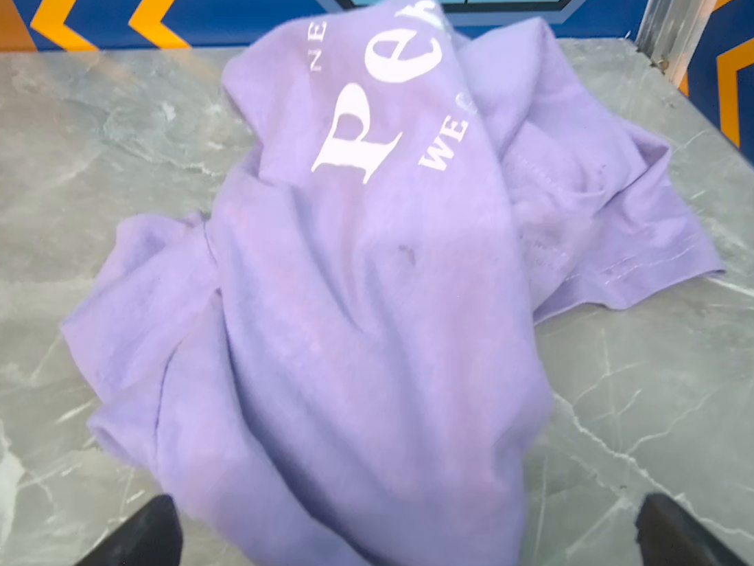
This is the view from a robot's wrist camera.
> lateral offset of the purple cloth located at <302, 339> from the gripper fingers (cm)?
left: 3.2
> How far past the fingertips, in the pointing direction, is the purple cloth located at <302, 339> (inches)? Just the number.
2.3
